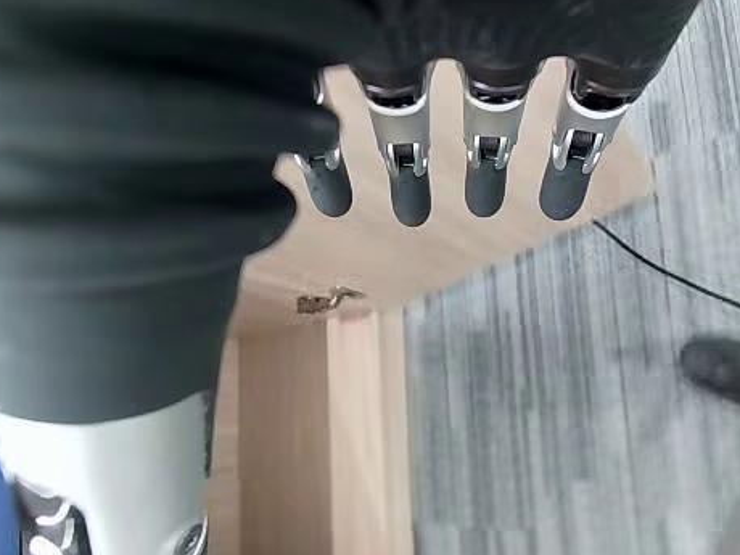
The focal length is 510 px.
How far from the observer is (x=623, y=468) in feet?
1.967

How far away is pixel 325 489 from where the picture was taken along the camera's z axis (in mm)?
788

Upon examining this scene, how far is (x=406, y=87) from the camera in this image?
0.338 ft

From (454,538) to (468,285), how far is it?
0.377 meters

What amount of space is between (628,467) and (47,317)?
2.250ft

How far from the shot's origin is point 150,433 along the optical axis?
6.6 centimetres

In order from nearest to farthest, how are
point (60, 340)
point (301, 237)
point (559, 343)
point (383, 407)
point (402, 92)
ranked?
1. point (60, 340)
2. point (402, 92)
3. point (301, 237)
4. point (559, 343)
5. point (383, 407)

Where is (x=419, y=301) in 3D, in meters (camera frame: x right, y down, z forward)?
(0.080, 0.039, 0.829)

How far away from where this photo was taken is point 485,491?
701 millimetres

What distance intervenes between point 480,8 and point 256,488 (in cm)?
92.9

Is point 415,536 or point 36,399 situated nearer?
point 36,399

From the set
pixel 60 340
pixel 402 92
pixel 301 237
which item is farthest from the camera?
pixel 301 237

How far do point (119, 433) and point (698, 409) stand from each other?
2.177 feet

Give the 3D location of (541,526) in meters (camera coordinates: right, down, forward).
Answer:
(0.228, 0.331, 0.645)

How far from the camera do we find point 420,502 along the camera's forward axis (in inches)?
29.87

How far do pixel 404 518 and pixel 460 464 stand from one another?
12.6 cm

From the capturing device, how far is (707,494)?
0.544m

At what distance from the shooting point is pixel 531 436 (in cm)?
67.6

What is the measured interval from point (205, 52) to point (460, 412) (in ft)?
2.451

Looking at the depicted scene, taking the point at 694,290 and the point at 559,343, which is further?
the point at 559,343

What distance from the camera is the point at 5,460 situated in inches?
2.57

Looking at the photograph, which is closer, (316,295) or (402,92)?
(402,92)

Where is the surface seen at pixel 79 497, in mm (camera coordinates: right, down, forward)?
(-38, 29, 65)
